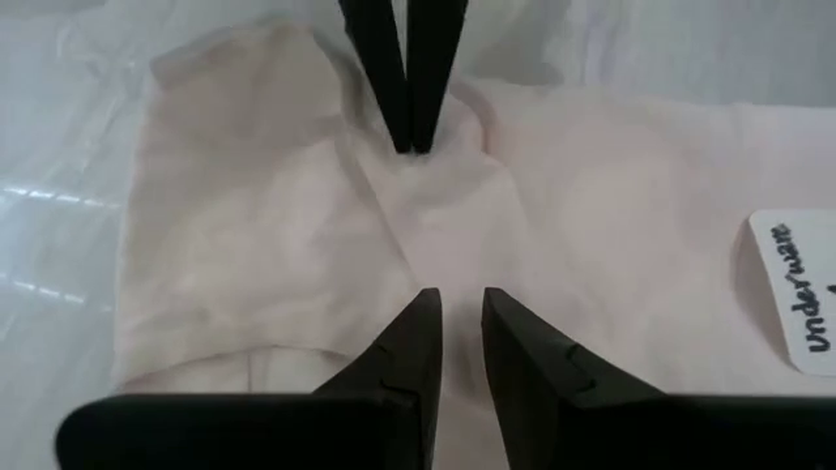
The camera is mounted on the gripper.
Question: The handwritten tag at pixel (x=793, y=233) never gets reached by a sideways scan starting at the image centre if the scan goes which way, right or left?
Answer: Left.

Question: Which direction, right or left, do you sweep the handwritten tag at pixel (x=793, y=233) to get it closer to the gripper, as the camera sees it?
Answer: Left.

